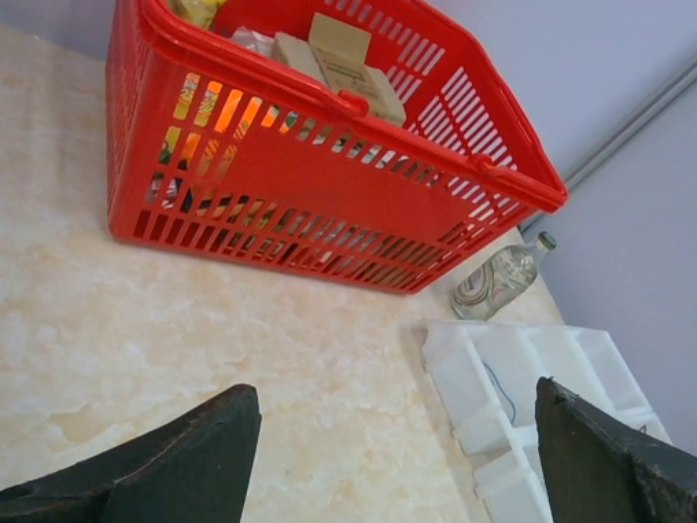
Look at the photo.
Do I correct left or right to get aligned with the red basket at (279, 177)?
Left.
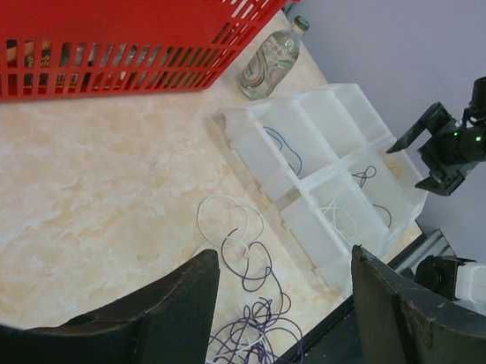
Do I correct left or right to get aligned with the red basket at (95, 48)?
Left.
